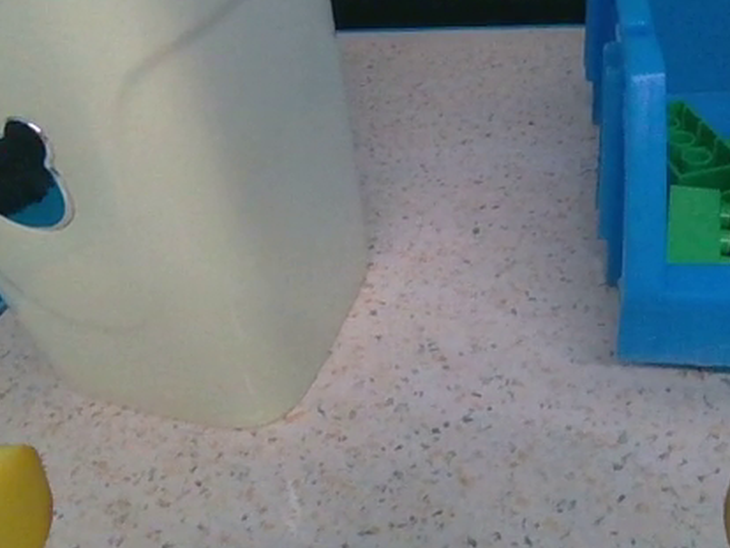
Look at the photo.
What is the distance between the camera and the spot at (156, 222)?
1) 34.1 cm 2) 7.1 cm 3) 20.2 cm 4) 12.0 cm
3
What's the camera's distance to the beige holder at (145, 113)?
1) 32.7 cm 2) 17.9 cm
2
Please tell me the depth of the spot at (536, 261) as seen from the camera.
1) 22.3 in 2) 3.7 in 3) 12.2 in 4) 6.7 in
3
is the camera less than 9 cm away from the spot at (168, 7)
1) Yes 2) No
2
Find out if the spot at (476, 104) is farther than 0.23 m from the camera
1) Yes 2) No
1
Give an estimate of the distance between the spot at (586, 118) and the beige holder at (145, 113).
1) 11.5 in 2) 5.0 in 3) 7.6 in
1
